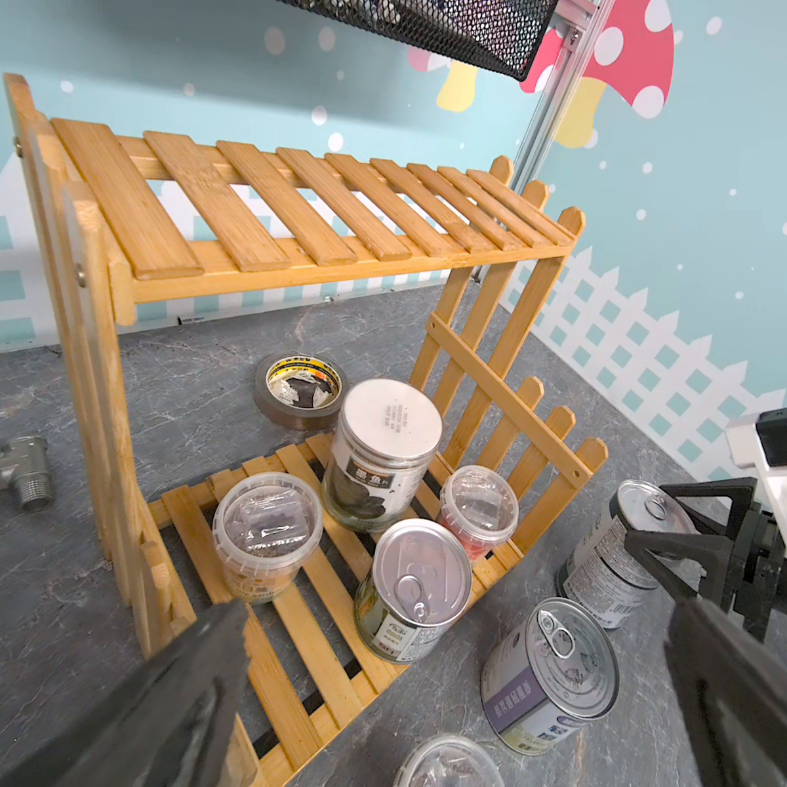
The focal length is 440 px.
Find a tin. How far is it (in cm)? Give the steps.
Location: (548, 673)
Endpoints: (485, 712), (607, 638)
Size in pixels = sqrt((607 - 485)^2 + (712 - 638)^2) = 143 px
Real size: about 10.6 cm
Depth = focal length * real size / size in pixels = 440 * 10.6 / 143 = 32.6 cm
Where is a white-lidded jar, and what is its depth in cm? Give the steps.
Location: (269, 517)
Endpoints: (218, 504), (302, 562)
Size in pixels = sqrt((302 - 218)^2 + (562 - 504)^2) = 102 px
Real size: about 6.7 cm
Depth = focal length * real size / size in pixels = 440 * 6.7 / 102 = 28.9 cm
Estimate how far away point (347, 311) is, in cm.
65.3
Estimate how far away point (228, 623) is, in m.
0.092
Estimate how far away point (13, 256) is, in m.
0.400
